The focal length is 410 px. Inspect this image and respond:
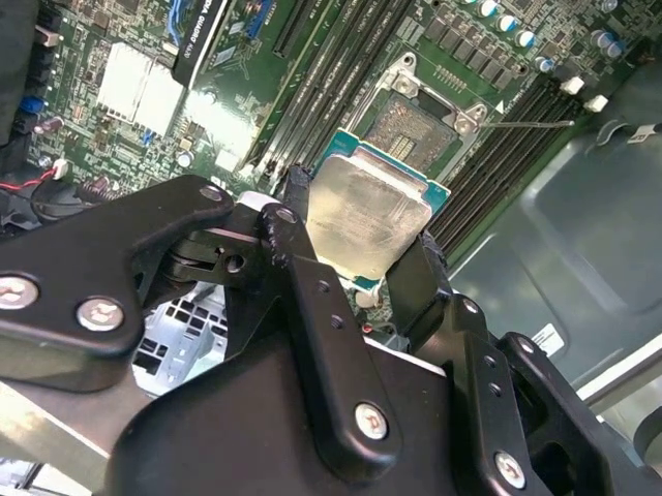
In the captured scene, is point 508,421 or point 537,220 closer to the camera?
point 508,421

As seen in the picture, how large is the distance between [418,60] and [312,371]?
22.5 centimetres

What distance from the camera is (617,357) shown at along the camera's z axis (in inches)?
6.75

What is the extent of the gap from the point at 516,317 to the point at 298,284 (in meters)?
0.199

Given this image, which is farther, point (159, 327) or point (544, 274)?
point (159, 327)

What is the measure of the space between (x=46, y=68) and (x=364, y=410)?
0.287 m

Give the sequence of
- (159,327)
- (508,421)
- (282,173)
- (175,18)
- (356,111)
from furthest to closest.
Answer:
1. (159,327)
2. (282,173)
3. (356,111)
4. (175,18)
5. (508,421)

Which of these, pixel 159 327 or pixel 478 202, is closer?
pixel 478 202

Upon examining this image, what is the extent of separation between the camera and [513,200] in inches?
11.41

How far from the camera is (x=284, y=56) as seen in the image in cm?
24.0

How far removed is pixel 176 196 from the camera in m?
0.095

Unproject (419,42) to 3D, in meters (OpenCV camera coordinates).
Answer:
(0.053, -0.118, 0.237)

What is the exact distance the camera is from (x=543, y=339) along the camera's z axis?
0.707 feet

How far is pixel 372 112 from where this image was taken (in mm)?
257

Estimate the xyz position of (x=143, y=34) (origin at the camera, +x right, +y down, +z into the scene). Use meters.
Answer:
(-0.109, -0.124, 0.238)

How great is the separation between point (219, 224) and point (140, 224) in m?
0.023

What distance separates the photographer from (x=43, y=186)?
0.934 ft

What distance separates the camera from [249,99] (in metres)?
0.257

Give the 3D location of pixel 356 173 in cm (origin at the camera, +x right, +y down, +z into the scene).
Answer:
(0.9, -2.4, 13.4)

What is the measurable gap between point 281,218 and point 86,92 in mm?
222

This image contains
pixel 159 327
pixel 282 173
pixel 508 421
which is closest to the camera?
pixel 508 421

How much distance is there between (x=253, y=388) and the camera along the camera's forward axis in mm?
65
